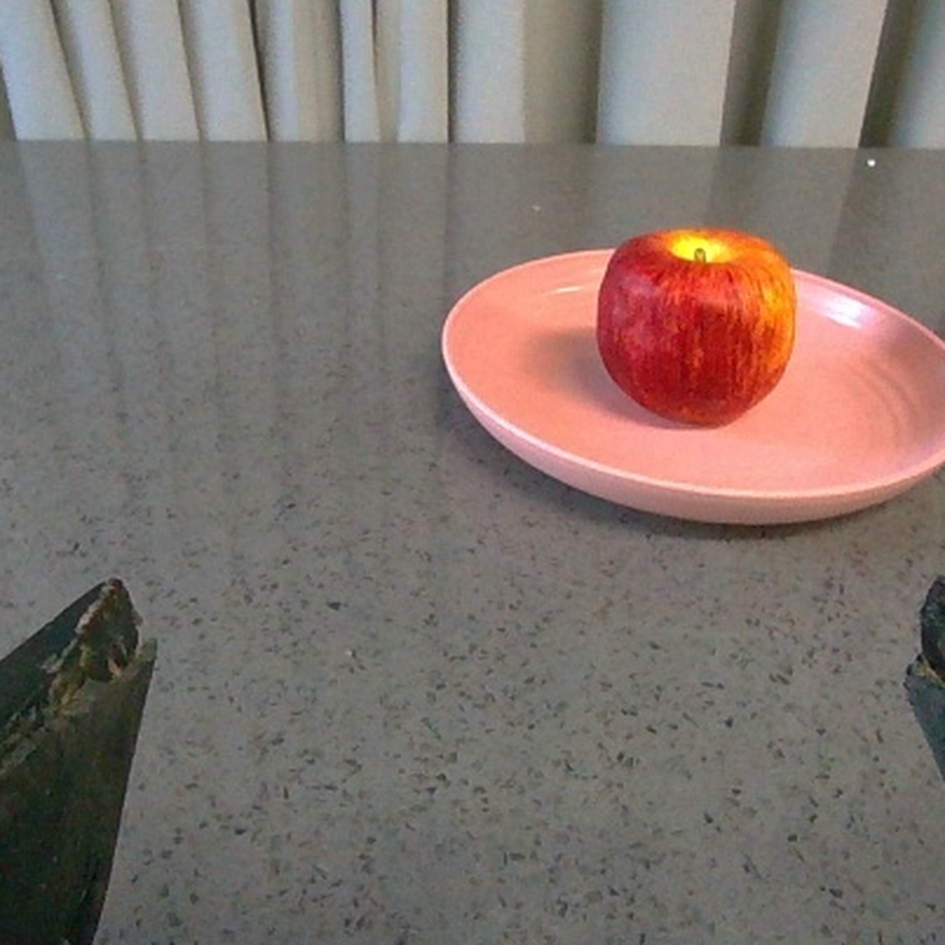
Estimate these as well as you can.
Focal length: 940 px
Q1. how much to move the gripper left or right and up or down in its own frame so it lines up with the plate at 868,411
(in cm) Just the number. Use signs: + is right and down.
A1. (15.9, 11.3)

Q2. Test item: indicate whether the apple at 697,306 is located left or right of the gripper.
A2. right

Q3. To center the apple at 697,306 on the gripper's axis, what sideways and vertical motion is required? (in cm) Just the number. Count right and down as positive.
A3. (8.1, 6.1)

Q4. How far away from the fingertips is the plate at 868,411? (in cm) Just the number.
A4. 29.9

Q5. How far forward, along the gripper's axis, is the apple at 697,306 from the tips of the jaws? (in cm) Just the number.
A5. 20.8

